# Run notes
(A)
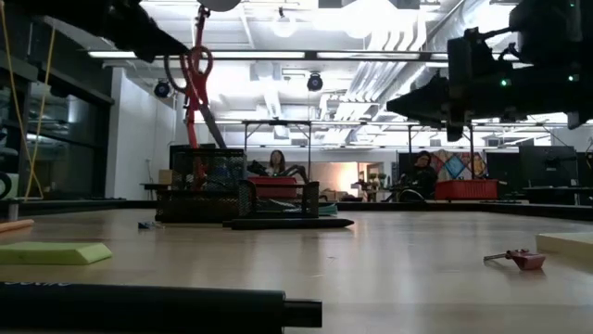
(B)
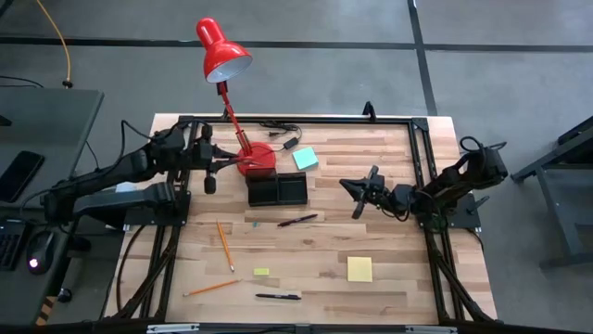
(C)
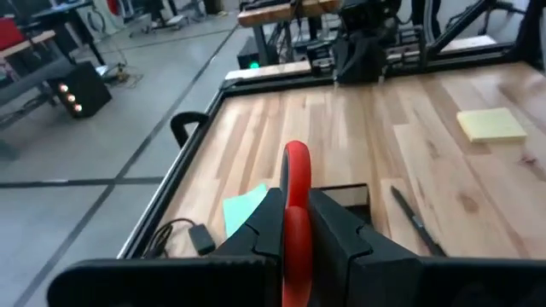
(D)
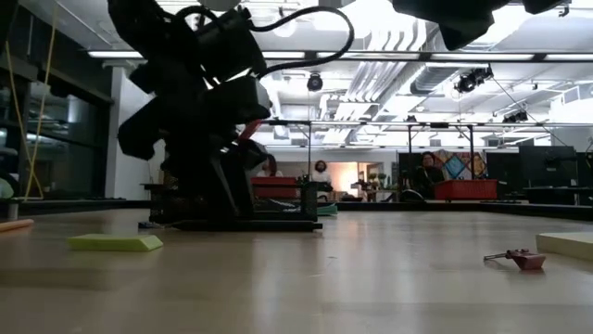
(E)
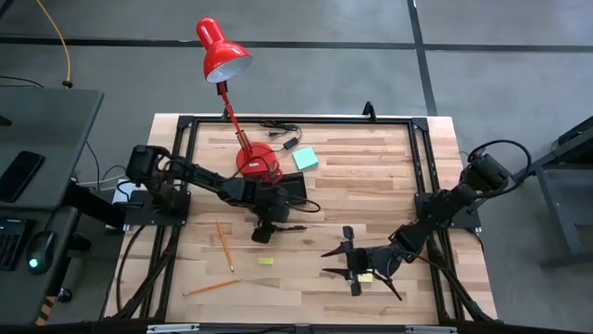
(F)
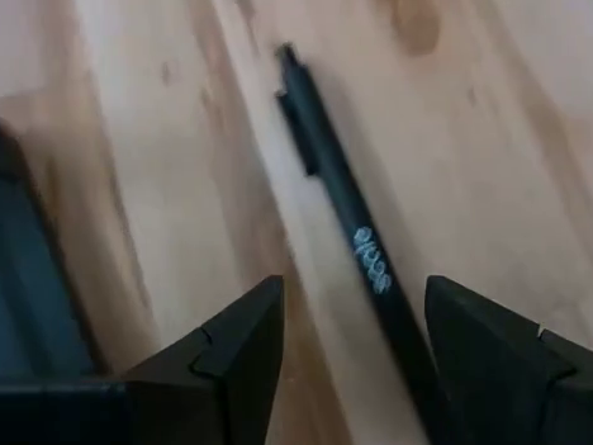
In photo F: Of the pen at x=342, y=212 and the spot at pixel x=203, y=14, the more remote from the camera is the spot at pixel x=203, y=14.
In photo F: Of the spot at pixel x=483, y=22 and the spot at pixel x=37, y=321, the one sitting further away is the spot at pixel x=483, y=22.
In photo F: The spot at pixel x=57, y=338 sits 121 millimetres from the camera.
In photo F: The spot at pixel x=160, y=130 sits 136 millimetres from the camera.
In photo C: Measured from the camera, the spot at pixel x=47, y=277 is 1501 millimetres away.
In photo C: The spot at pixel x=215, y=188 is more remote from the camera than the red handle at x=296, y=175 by 407 millimetres.
